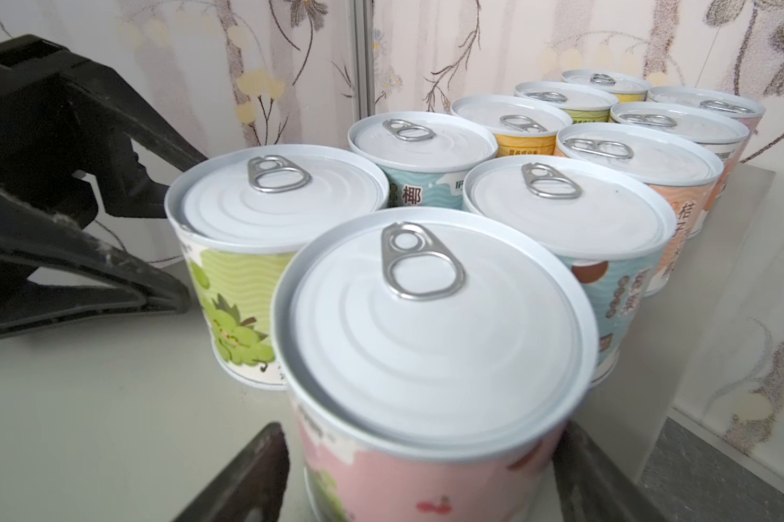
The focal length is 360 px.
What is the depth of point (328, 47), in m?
0.73
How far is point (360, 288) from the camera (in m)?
0.09
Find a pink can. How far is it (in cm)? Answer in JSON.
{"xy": [430, 330], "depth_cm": 8.0}
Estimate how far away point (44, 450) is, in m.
0.11
